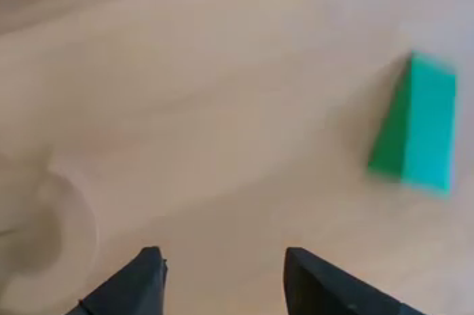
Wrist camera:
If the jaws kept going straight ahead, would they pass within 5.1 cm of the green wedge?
Nope
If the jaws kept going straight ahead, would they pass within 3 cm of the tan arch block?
Nope
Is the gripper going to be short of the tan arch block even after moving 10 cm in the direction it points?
Nope
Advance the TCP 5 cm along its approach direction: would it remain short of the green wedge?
Yep
